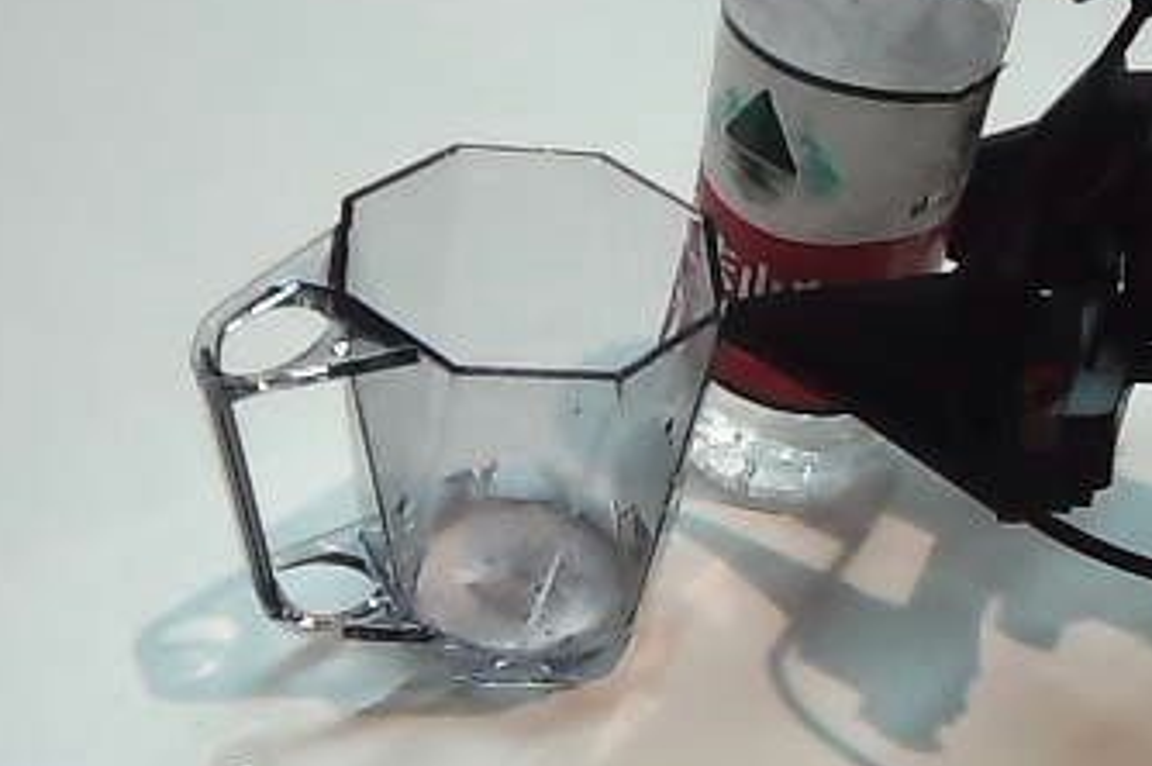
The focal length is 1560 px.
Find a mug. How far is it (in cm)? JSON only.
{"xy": [512, 298], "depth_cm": 35.2}
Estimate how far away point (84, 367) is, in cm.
42.3
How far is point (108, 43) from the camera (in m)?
0.54
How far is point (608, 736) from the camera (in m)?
0.36
